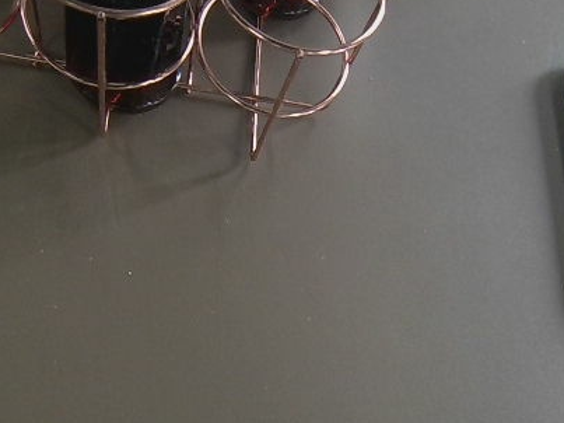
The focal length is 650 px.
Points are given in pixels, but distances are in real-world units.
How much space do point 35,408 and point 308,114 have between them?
23.5 centimetres

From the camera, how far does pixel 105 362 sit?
0.345 meters

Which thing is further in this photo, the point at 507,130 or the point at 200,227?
the point at 507,130

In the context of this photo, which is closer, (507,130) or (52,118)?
(52,118)

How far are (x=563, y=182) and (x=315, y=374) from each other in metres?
0.237

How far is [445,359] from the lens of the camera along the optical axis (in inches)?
15.47

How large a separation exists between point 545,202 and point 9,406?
362 millimetres

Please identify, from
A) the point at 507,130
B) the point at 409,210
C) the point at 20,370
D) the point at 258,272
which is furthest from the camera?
the point at 507,130

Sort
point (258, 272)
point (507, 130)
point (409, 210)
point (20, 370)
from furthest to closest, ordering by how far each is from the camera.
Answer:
point (507, 130) > point (409, 210) > point (258, 272) > point (20, 370)

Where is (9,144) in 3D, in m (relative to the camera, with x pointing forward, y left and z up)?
(0.375, 0.152, 0.037)

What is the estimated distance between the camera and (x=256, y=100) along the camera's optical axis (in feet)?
1.378

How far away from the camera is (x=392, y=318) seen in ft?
1.293

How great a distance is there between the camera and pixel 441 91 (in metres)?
0.466

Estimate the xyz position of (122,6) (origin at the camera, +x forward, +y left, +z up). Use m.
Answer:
(0.307, 0.072, 0.093)

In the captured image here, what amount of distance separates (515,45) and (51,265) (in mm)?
369

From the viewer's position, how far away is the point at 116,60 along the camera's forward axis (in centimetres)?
34.1

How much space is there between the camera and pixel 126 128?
396 millimetres

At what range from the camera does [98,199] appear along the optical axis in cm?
37.6

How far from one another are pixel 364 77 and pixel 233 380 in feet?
0.739

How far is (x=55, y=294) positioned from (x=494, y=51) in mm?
355

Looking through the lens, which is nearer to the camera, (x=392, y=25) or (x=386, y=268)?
(x=386, y=268)

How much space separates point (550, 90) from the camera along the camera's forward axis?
1.618 ft

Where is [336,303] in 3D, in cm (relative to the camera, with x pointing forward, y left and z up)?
(38.9, -3.3, -5.5)
